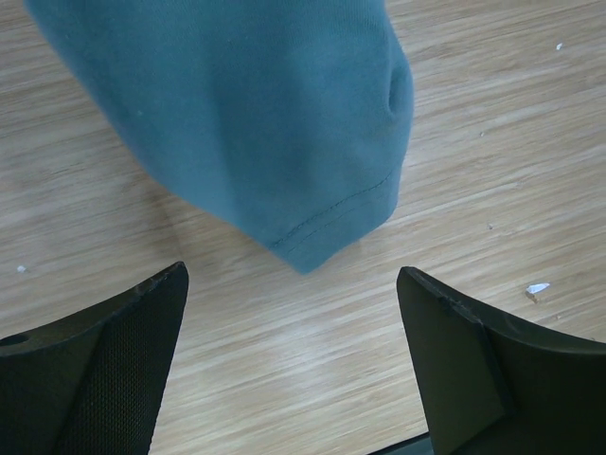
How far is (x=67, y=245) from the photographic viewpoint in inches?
5.56

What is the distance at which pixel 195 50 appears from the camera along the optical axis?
12.0cm

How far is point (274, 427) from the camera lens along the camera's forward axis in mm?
211

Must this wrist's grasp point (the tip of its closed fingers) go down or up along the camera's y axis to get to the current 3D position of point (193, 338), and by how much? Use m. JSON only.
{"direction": "down", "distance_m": 0.033}

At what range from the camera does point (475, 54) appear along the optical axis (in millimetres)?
147

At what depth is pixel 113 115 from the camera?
12.5 cm

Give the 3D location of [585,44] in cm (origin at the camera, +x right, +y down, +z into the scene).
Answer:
(12.0, -7.9, 15.6)

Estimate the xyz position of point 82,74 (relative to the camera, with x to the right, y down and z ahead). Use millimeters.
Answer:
(-71, -50, 118)

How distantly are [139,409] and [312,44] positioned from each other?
0.12 metres

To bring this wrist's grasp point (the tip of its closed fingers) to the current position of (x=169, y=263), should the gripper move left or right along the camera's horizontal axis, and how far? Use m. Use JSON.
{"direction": "left", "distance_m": 0.053}

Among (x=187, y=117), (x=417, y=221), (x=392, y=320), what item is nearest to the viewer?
(x=187, y=117)

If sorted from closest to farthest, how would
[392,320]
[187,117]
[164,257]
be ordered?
1. [187,117]
2. [164,257]
3. [392,320]

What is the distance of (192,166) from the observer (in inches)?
5.37

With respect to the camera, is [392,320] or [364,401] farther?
[364,401]

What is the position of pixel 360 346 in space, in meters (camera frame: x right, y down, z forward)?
(0.030, 0.063, 0.200)

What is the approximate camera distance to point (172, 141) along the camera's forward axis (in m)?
0.13

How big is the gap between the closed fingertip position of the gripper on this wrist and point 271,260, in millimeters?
20

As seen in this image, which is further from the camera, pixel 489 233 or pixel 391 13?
pixel 489 233

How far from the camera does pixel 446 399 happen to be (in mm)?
103

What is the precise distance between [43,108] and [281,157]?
0.08 meters

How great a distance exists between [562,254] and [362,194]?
0.14 meters

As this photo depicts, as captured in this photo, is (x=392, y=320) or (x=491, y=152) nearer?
(x=491, y=152)

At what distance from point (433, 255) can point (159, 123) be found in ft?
0.45

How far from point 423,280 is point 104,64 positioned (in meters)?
0.12

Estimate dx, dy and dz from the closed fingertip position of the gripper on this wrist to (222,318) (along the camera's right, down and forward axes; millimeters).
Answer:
(-35, 23, 23)

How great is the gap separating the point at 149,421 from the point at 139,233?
69 millimetres

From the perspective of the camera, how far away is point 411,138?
156 millimetres
